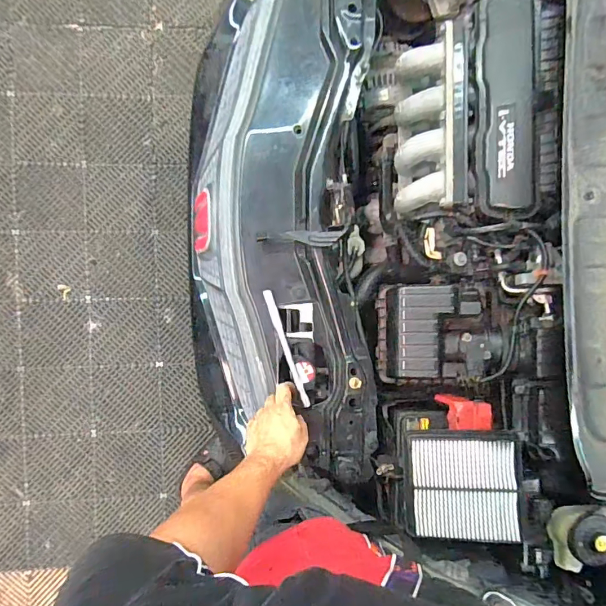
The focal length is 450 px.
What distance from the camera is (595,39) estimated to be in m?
0.650

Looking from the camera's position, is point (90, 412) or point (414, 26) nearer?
point (414, 26)

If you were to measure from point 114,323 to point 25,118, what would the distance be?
2.237 feet

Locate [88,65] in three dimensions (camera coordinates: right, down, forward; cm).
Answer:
(-67.1, -72.5, 144.3)

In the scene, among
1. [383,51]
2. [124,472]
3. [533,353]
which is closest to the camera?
[533,353]

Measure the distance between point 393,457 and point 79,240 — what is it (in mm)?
1145

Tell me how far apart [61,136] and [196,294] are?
2.919ft

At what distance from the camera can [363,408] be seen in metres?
0.727

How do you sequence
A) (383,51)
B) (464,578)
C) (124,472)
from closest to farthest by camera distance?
(464,578) < (383,51) < (124,472)

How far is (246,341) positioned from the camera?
76.8cm

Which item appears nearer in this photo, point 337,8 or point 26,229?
point 337,8

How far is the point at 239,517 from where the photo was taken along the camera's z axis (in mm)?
468

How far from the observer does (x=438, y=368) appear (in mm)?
711

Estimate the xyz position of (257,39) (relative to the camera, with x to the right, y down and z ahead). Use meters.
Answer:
(-0.080, -0.441, 0.808)

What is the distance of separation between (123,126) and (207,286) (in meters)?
0.873

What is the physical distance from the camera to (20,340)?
1.321 metres

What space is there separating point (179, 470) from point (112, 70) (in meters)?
1.263

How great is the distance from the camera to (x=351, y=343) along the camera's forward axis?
0.741 meters

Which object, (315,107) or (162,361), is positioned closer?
(315,107)

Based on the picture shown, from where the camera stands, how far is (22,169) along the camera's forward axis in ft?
4.525

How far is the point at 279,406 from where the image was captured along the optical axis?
2.232 feet

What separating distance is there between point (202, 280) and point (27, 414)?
86.7cm

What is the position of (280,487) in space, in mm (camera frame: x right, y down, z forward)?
(-39, 312, 718)
